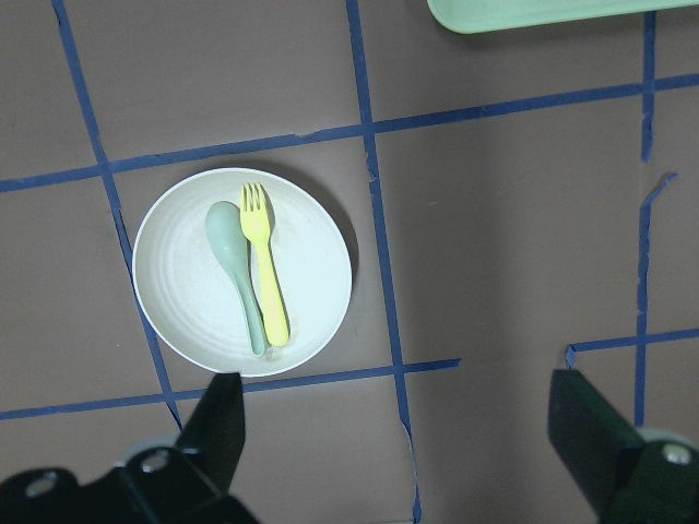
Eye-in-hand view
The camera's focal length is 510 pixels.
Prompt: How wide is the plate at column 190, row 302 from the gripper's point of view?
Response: 0.195 metres

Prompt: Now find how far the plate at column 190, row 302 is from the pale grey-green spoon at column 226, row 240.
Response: 0.079 metres

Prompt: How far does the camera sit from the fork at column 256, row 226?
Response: 0.450 metres

